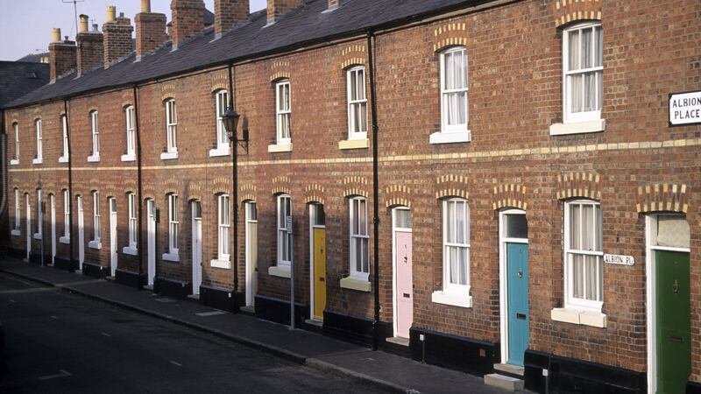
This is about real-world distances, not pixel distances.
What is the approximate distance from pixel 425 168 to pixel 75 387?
741 centimetres

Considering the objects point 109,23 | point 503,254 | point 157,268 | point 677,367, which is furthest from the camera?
point 109,23

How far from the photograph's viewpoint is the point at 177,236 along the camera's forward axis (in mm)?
29656

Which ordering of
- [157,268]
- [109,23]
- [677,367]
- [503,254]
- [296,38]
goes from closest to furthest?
[677,367] → [503,254] → [296,38] → [157,268] → [109,23]

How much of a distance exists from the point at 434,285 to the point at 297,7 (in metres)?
12.5

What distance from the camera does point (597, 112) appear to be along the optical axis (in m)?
14.7

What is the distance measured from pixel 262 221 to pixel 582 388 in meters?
11.6

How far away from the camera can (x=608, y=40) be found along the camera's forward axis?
1422 centimetres

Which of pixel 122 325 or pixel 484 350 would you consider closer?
pixel 484 350

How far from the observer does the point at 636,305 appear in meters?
13.8

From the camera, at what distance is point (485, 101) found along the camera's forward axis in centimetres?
1688

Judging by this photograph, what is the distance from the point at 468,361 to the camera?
17.3m

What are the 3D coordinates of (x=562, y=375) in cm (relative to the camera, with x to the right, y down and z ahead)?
(330, 277, 1515)

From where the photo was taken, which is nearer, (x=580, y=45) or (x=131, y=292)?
(x=580, y=45)

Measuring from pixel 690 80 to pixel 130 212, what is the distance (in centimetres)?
2348

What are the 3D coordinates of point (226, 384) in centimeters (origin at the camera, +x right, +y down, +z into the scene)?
(-217, 330, 1712)

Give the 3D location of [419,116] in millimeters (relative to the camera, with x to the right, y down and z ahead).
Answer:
(1313, -1531, 18641)

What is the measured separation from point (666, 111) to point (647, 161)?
754 millimetres

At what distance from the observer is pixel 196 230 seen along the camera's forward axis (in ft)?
93.8

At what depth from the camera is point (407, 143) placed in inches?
747

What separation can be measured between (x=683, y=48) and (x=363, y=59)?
8476 millimetres

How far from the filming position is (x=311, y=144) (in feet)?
73.3

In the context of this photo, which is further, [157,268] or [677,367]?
[157,268]
